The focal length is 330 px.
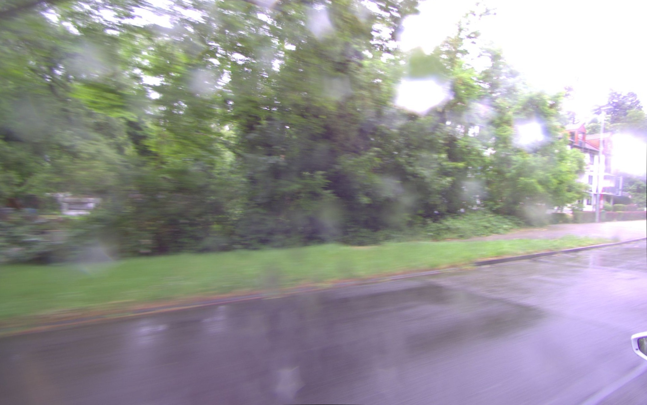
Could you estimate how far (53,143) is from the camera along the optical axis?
879 inches

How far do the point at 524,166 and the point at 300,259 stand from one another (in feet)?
51.3

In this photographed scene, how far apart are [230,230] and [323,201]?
4.86m

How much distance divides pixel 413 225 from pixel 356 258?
8.85 m

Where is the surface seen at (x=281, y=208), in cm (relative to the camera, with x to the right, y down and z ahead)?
(-226, 19, 1673)

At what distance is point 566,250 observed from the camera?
10.8m

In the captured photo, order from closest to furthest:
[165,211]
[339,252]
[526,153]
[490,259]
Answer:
[339,252] → [490,259] → [165,211] → [526,153]

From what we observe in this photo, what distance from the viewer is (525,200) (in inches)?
775

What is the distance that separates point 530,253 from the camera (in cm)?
979

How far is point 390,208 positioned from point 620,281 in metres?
9.39

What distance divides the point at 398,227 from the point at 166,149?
36.9 ft

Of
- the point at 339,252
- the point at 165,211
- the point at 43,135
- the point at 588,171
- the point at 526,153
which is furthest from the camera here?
the point at 588,171

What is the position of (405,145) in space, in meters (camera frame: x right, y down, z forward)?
(3.79, -2.73, 15.85)

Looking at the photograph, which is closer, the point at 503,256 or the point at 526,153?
the point at 503,256

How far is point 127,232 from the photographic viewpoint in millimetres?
11815

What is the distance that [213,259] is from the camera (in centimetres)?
658

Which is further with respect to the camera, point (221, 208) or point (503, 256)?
point (221, 208)

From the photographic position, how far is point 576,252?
1182cm

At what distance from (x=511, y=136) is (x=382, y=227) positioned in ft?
30.8

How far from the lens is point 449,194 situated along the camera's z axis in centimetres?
2159

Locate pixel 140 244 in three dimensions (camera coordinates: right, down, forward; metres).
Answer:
(-6.35, 1.28, 11.33)

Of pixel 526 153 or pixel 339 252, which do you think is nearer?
pixel 339 252

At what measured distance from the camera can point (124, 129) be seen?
35799mm
